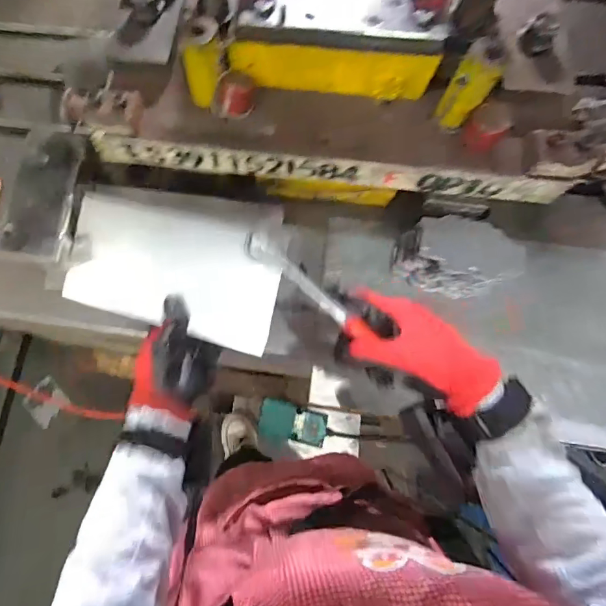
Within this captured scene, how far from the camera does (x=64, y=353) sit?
4.934ft

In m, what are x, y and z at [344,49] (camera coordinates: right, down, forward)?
(0.044, -0.286, 0.462)

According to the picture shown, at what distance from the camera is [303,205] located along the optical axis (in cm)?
60.4

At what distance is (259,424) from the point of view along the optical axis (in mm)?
1269

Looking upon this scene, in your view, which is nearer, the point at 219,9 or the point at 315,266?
the point at 219,9

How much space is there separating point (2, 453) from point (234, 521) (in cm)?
133.4

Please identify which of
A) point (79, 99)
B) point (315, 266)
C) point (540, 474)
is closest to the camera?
point (540, 474)

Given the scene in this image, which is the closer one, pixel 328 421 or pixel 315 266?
pixel 315 266

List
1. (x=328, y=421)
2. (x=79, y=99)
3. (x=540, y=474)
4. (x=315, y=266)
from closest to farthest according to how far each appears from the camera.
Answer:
(x=540, y=474), (x=79, y=99), (x=315, y=266), (x=328, y=421)

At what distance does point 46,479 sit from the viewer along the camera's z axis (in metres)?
1.458

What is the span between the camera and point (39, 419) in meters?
1.460

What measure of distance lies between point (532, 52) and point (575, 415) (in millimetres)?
459

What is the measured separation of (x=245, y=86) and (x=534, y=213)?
45.7cm

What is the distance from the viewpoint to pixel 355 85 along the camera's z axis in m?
0.502

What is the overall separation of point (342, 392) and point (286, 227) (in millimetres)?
235

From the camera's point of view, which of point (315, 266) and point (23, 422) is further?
point (23, 422)

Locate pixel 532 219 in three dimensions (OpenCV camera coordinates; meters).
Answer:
(0.327, -0.126, 0.659)

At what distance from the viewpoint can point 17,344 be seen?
1383 mm

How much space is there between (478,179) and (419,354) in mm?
260

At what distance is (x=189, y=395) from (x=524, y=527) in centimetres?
30.4

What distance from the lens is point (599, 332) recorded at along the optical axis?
2.056ft

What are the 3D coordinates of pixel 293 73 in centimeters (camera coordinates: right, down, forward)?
(-1.3, -27.8, 48.9)

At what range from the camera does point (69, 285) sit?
469 millimetres
